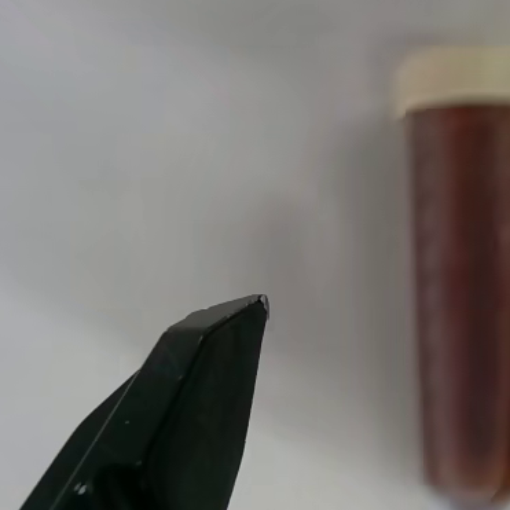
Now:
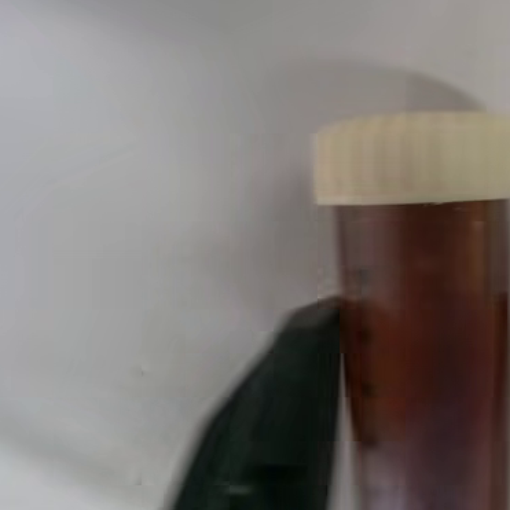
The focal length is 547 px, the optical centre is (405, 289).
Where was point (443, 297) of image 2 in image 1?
[474, 210]
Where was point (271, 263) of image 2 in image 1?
[350, 198]
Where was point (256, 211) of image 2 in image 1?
[341, 159]
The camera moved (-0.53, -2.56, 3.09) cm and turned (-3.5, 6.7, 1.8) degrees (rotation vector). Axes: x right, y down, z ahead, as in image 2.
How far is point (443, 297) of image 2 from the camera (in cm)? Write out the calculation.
In image 1: (474, 210)
Lens distortion: small
With the camera's turn undone = (474, 210) rotated by (3.5, -6.7, -1.8) degrees = (407, 175)
Parallax in y = 175 - 297 = -122 px
Pixels from centre = 175 - 289 = -114 px
Depth = (focal length × move down - pixels from centre × move ahead) / parallax = (547 × (-2.56) - (-114) × 3.09) / (-122) = (-1400.32 - (-352.26)) / (-122) = -1048.06 / (-122) = 8.6 cm
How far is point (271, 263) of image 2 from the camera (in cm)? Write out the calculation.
In image 1: (350, 198)
Lens distortion: small
With the camera's turn undone = (350, 198) rotated by (3.5, -6.7, -1.8) degrees = (280, 164)
Parallax in y = 164 - 263 = -99 px
Pixels from centre = 164 - 289 = -125 px
Depth = (focal length × move down - pixels from centre × move ahead) / parallax = (547 × (-2.56) - (-125) × 3.09) / (-99) = (-1400.32 - (-386.25)) / (-99) = -1014.07 / (-99) = 10.2 cm
